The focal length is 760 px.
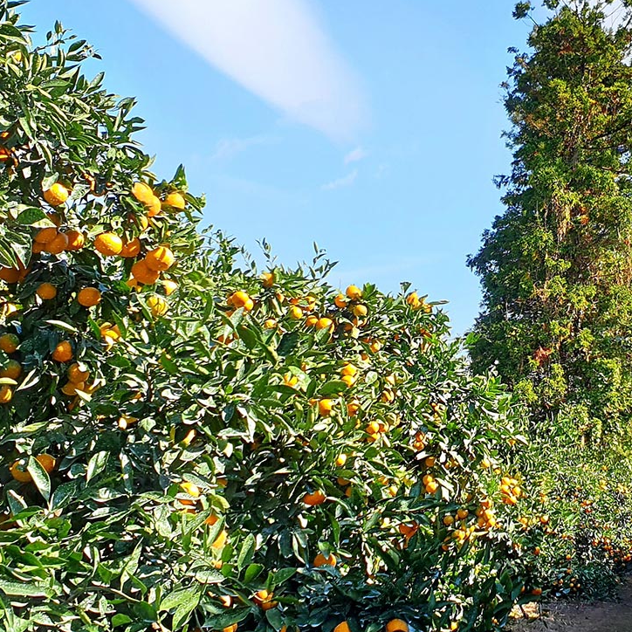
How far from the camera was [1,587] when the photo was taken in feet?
4.97

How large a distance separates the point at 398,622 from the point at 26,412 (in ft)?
3.68

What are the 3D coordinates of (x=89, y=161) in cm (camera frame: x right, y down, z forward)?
(-59, -41, 199)

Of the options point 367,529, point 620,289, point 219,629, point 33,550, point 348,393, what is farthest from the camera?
point 620,289

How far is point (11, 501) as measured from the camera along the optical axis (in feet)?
5.96

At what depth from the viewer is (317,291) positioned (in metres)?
3.49

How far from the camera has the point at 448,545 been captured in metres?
3.35

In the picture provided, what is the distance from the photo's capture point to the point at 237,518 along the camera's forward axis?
2.22m

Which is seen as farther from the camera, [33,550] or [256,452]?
[256,452]

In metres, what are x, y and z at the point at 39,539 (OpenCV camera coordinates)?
(-0.60, 0.49, 1.67)

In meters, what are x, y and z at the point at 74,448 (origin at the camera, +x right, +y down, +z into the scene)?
(-0.60, 0.33, 1.91)

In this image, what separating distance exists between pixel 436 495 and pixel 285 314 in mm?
1018

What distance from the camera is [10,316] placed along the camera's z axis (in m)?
1.97

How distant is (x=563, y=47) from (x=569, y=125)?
1.90 meters

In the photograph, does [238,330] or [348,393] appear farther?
[348,393]

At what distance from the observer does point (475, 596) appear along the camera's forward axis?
212 centimetres

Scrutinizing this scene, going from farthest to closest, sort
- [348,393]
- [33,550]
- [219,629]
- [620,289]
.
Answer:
[620,289], [348,393], [219,629], [33,550]

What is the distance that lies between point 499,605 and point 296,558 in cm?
62

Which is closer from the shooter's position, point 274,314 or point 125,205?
point 125,205

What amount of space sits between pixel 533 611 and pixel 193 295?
6473 mm

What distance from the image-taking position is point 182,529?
1949 mm

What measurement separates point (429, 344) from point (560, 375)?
10.2 m

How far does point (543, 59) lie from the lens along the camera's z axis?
1560 cm
